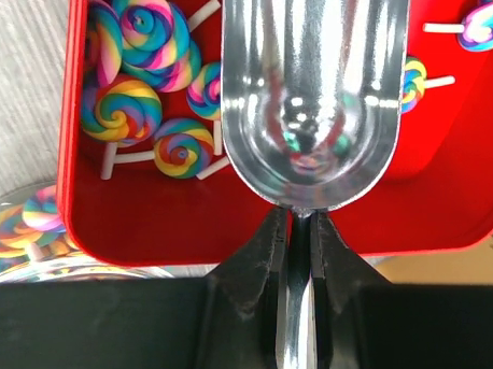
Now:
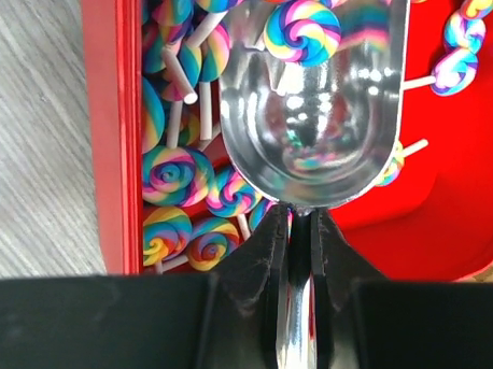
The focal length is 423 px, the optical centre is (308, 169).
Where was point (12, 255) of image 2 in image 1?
[49, 37]
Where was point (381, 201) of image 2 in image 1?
[425, 119]
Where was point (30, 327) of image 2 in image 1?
on the gripper
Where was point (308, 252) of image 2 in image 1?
on the gripper
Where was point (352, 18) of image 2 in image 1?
out of view
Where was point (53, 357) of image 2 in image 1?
on the gripper
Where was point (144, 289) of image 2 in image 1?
on the gripper
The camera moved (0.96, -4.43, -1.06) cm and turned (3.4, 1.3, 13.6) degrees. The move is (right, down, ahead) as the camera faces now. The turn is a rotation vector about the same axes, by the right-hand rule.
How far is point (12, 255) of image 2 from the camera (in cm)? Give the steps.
Same point in image 1: (49, 37)
Lens distortion: small
Corrected for the turn = (49, 37) rotated by (-3.4, -1.3, -13.6) degrees = (18, 127)
Shift in y = 127 - 255 = -128 px
Pixels from centre = 127 - 169 = -42 px
Depth = (focal length * move down - pixels from centre * move ahead) / shift = (423 * (-4.43) - (-42) * (-1.06)) / (-128) = (-1873.89 - 44.52) / (-128) = -1918.41 / (-128) = 15.0 cm
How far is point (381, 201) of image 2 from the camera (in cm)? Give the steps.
Same point in image 1: (425, 119)
Lens distortion: small
Corrected for the turn = (425, 119) rotated by (-3.4, -1.3, -13.6) degrees = (402, 120)
Shift in y = 120 - 201 = -81 px
Pixels from centre = 120 - 169 = -49 px
Depth = (focal length * move down - pixels from centre * move ahead) / shift = (423 * (-4.43) - (-49) * (-1.06)) / (-81) = (-1873.89 - 51.94) / (-81) = -1925.83 / (-81) = 23.8 cm
